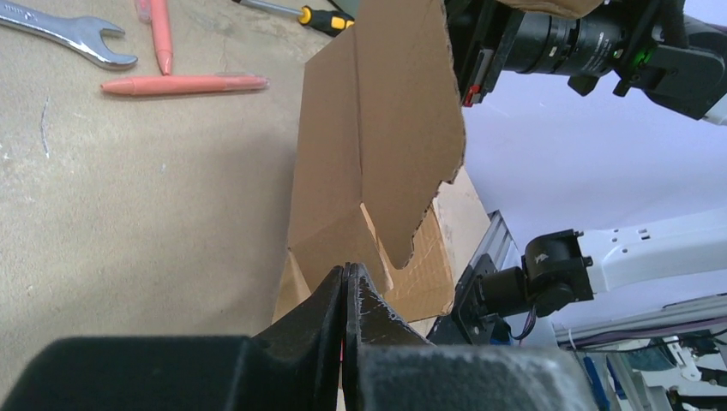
- If the wrench at column 76, row 32 switched sides relative to the gripper, would it end up on the camera's right?
= yes
- If the screwdriver at column 329, row 21 were exchanged with the wrench at column 76, row 32, would the screwdriver at column 329, row 21 have to travel rightward in the camera's view?
= no
- With two side-by-side cameras at this spot, which would have the smaller pixel offset between views: the wrench at column 76, row 32 or the screwdriver at column 329, row 21?
= the screwdriver
